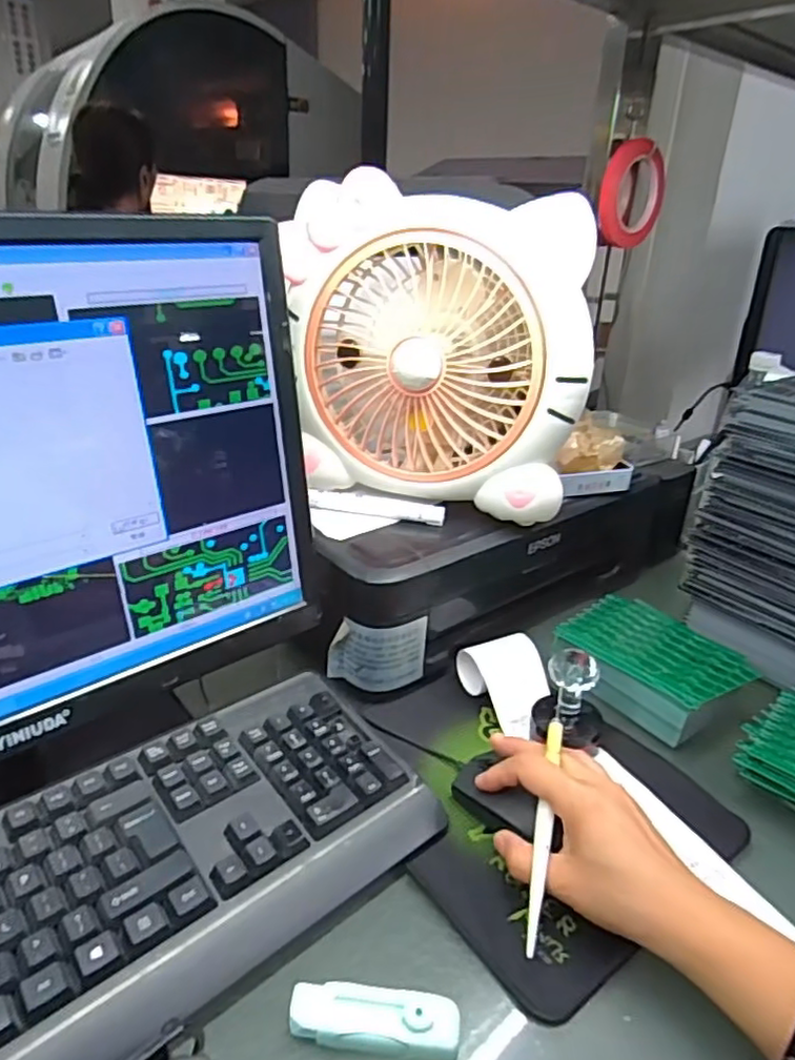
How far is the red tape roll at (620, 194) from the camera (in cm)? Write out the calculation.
Opposite edges: (645, 137), (620, 249)
True span parallel to the image plane: about 13.8 cm
Apparent span = sqrt((645 - 620)^2 + (249 - 137)^2) = 115 px
Focal length: about 670 px
Distance = focal length * true span / apparent span = 670 * 13.8 / 115 = 80.4 cm
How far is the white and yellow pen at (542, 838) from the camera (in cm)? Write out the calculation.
Opposite edges: (555, 718), (529, 959)
True span parallel to the image plane: about 14.5 cm
Apparent span = sqrt((555 - 529)^2 + (959 - 718)^2) = 242 px
Distance = focal length * true span / apparent span = 670 * 14.5 / 242 = 40.1 cm
